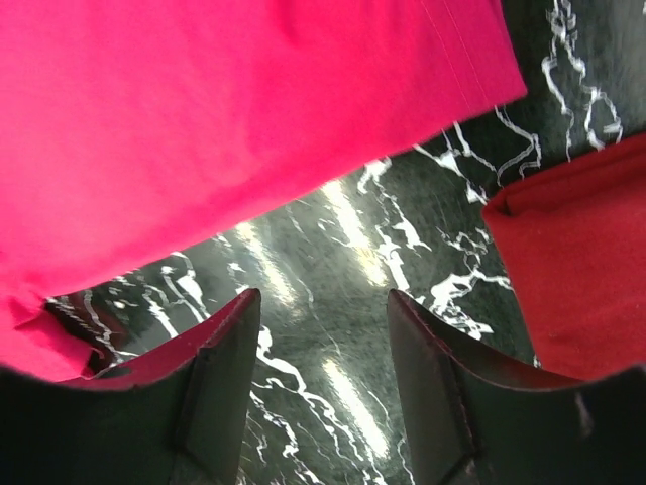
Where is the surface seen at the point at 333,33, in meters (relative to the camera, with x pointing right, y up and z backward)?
(0.003, 0.090, -0.165)

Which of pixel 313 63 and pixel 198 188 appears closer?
pixel 313 63

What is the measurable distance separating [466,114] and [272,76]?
0.293 feet

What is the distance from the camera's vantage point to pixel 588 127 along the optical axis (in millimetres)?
158

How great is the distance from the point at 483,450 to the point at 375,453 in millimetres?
283

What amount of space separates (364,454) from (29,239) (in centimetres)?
31.1

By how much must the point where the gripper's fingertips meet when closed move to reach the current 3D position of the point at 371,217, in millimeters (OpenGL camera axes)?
(25, 35, -59)

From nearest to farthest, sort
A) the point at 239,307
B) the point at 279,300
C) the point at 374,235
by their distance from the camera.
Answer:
the point at 239,307, the point at 374,235, the point at 279,300

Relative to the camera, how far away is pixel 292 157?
0.656ft

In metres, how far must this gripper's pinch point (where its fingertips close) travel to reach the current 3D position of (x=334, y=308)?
0.100

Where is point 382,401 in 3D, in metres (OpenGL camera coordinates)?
(0.039, -0.109, -0.278)

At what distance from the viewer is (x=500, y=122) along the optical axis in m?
0.167

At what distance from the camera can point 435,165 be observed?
184 millimetres

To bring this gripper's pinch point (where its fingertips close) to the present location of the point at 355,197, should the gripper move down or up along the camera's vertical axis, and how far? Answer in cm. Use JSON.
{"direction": "up", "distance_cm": 4.5}

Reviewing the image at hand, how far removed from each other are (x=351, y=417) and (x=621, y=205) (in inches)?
9.04

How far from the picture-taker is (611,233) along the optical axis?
149 millimetres

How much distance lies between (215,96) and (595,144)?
0.566ft

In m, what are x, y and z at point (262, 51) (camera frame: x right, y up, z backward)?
(-0.029, 0.089, -0.178)

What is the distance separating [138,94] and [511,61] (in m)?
0.180

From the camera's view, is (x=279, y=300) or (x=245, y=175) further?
(x=279, y=300)

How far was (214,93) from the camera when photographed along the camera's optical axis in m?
0.196

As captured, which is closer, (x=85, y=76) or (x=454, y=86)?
(x=454, y=86)

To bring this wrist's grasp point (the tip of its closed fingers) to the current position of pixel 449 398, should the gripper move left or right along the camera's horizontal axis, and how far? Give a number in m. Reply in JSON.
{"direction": "right", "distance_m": 0.026}

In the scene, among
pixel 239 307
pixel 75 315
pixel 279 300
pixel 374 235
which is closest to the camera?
pixel 239 307

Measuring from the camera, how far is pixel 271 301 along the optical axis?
260mm

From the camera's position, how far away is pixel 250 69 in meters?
0.184

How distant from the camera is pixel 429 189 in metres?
0.191
